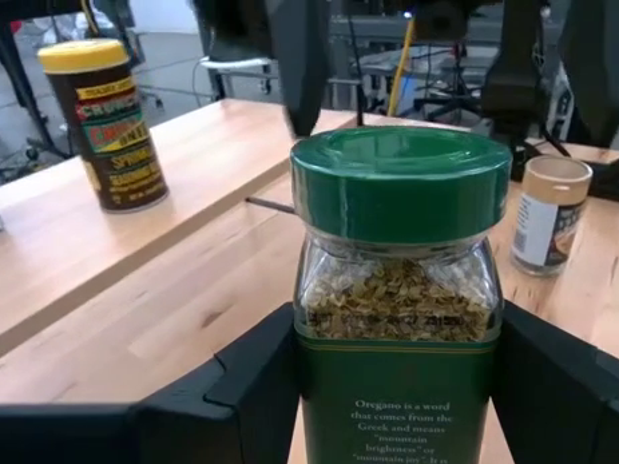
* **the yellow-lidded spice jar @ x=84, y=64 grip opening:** 46 mm
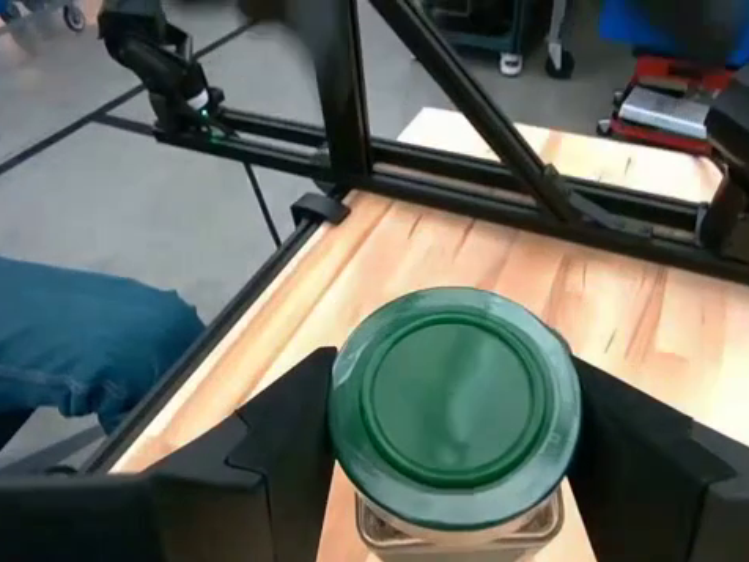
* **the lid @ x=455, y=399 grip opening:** 41 mm
